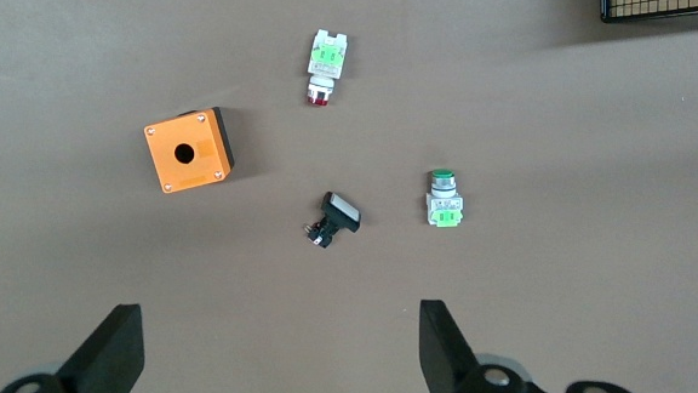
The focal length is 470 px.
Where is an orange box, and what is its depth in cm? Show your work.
Location: (190, 148)
Edge pixels: (154, 161), (227, 140)
Span in pixels = √((227 − 154)² + (161 − 140)²) = 76 px
Actual span ≈ 8.0 cm
Depth = focal length × actual span / span in pixels = 470 × 8.0 / 76 = 49.5 cm
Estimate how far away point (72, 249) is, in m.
0.59
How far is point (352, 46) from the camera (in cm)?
54.6
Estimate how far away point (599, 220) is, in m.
0.58
